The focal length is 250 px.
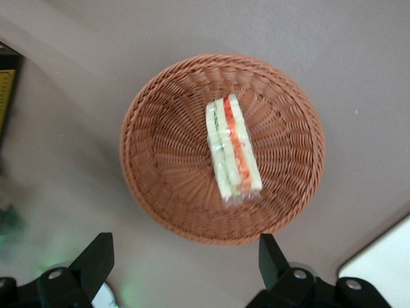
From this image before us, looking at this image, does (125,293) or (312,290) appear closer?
(312,290)

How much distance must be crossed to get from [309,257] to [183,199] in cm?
26.1

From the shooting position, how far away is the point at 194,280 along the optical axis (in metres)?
0.52

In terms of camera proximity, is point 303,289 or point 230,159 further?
point 230,159

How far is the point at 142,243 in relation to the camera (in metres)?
0.50

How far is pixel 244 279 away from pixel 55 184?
0.42 metres

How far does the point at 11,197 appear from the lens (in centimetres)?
49.9

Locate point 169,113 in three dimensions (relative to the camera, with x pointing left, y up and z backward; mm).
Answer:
(58, 68, -384)

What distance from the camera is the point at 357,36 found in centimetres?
32.6

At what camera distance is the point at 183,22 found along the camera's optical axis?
0.34m

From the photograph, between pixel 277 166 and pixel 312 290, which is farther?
pixel 277 166

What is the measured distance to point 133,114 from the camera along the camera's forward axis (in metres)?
0.35

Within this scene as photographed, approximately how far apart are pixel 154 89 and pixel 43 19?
0.21 meters

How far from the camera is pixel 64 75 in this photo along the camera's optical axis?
39.4 centimetres

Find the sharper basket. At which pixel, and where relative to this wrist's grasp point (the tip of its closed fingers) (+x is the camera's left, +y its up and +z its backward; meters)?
(161, 173), offset (0.065, 0.026, -0.258)

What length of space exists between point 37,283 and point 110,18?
0.36 metres

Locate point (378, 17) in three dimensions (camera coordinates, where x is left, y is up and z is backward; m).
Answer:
(-0.220, 0.178, -0.316)

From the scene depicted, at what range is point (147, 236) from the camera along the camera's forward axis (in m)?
0.49
